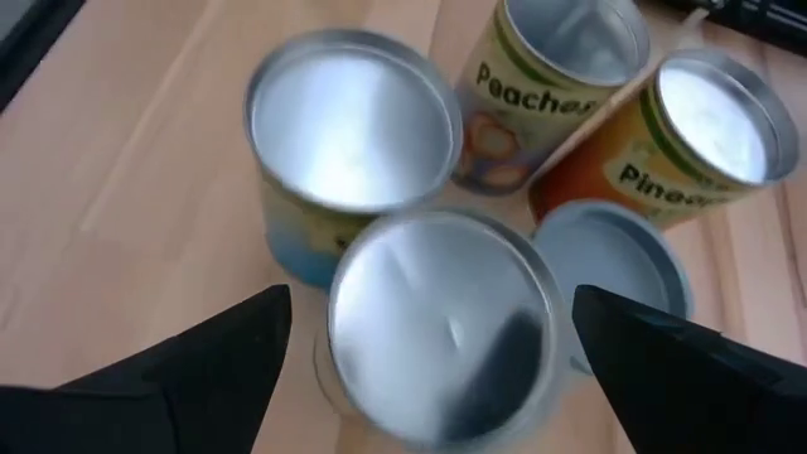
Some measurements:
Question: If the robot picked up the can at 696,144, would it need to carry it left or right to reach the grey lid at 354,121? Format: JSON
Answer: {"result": "left"}

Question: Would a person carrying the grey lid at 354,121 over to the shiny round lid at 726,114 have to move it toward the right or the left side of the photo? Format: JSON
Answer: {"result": "right"}

